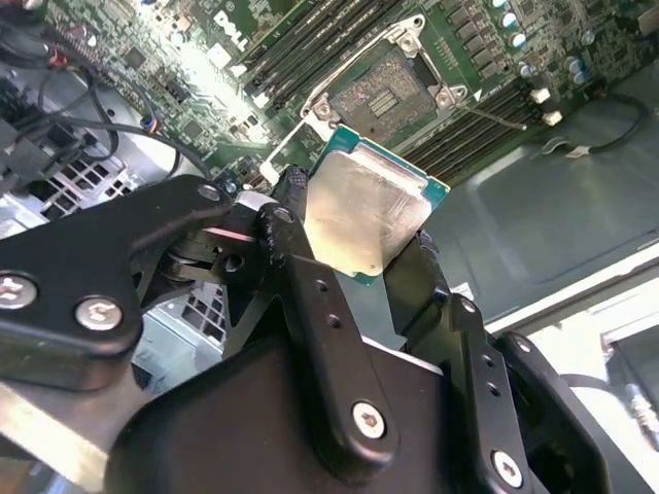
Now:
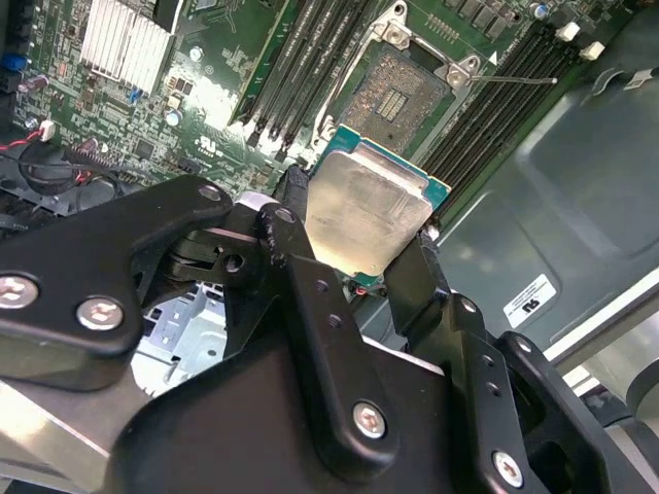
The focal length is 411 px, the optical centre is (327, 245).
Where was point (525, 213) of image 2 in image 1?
[463, 232]
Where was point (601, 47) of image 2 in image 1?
[559, 117]
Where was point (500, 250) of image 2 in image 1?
hidden
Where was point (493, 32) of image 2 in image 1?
[485, 73]
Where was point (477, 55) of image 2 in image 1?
[466, 86]
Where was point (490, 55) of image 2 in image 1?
[476, 90]
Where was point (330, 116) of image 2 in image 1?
[326, 93]
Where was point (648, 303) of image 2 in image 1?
[540, 320]
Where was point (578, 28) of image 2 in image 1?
[548, 95]
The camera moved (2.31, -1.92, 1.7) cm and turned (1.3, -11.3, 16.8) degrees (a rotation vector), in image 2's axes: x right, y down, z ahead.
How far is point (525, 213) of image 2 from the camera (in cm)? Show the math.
Same point in image 1: (463, 232)
Lens distortion: small
With the camera's turn undone = (463, 232) rotated by (-1.3, 11.3, -16.8) degrees = (550, 186)
Disparity in y = 186 − 213 = -27 px
Pixels from centre = 186 − 245 = -59 px
Depth = (focal length × move down − pixels from centre × move ahead) / disparity = (411 × (-1.92) − (-59) × 1.7) / (-27) = (-789.12 − (-100.3)) / (-27) = -688.82 / (-27) = 25.5 cm
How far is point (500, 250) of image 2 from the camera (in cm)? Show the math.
Same point in image 1: hidden, so can't triangulate
Depth by eye ≈ 25.2 cm
